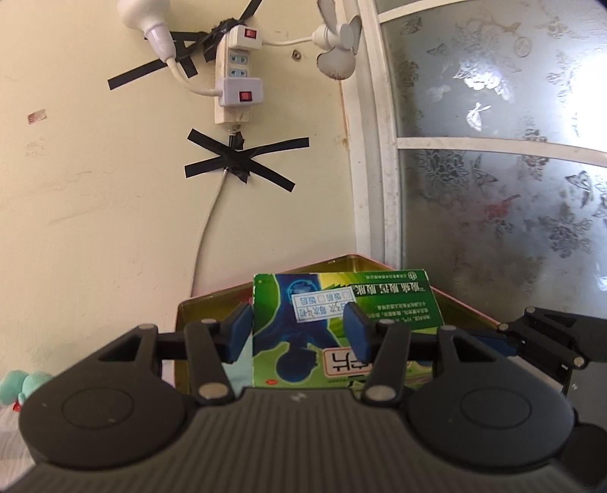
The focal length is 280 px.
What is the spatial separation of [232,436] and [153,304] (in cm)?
41.5

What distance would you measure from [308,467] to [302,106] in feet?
1.761

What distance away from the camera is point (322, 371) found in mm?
138

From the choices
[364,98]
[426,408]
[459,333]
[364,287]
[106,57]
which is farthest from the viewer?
[364,98]

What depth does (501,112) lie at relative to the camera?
12.89 inches

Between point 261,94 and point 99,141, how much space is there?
0.799 feet

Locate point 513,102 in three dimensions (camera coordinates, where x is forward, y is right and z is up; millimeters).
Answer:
(302, 340, 222)

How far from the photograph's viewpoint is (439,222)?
50.1 cm

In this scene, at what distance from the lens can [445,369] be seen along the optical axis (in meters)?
0.065

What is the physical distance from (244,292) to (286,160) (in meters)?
0.241

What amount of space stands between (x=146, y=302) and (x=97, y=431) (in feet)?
1.329

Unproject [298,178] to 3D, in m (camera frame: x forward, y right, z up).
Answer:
(0.510, 0.004, 0.122)

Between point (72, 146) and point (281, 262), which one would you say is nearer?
point (72, 146)

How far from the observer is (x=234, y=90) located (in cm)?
34.1

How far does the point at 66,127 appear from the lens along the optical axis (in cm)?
27.2

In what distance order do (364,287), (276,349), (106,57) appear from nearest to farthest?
(276,349), (364,287), (106,57)

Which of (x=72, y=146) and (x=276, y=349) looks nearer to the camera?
(x=276, y=349)

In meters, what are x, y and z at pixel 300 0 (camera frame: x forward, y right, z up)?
(0.423, 0.008, 0.503)

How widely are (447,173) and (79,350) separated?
0.702 m

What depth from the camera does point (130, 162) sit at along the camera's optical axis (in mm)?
343

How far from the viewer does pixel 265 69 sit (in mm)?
427

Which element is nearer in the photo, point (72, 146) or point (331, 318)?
point (331, 318)

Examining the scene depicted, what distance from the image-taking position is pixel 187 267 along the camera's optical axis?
42.4 centimetres
